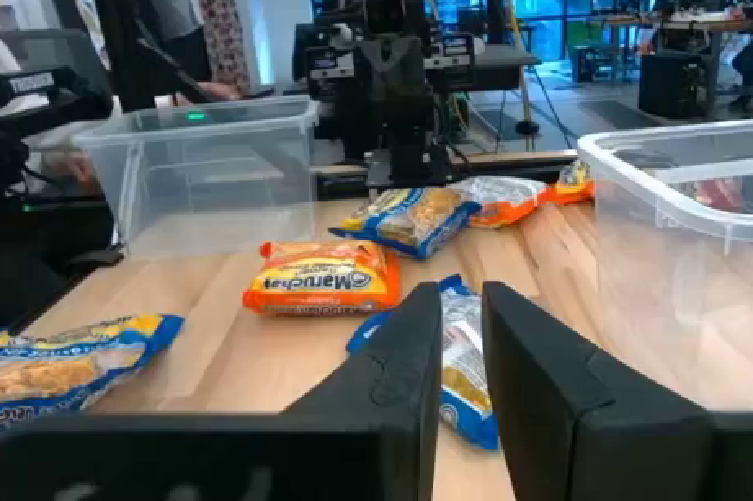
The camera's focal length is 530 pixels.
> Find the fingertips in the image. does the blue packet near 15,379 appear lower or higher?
The blue packet near 15,379 is lower in the image.
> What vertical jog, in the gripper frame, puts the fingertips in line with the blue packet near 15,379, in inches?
6.9 inches down.
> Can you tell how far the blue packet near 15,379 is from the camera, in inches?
Looks like 13.9 inches.
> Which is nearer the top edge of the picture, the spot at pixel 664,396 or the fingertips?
The fingertips are nearer the top of the picture than the spot at pixel 664,396.
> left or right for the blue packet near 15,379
My answer: left.
